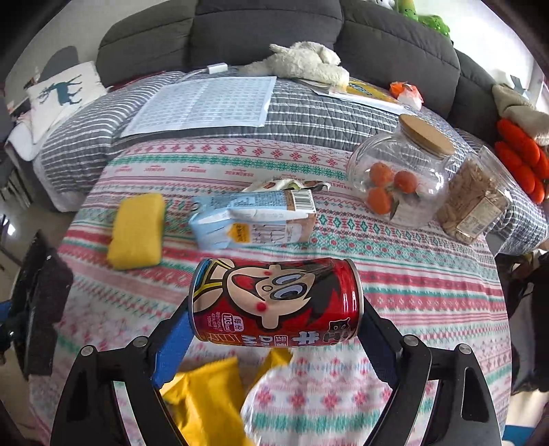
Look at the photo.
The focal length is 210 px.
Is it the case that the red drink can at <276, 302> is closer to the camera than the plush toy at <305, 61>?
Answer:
Yep
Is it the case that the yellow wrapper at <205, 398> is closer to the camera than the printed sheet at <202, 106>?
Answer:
Yep
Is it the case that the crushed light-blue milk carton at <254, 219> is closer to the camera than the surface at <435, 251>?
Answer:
Yep
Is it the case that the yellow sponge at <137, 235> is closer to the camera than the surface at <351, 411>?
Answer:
Nope
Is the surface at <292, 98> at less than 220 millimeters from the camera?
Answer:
Nope
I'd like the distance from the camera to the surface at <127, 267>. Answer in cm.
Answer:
Approx. 18.3 centimeters
